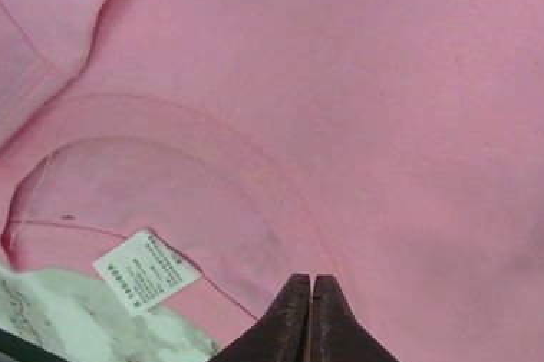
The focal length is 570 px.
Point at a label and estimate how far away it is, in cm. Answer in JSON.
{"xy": [145, 272], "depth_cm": 24.8}
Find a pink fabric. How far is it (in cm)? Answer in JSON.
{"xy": [485, 95], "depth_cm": 19.0}
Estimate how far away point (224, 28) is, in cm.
20.5
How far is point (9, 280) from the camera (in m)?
0.28
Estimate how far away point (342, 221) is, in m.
0.22
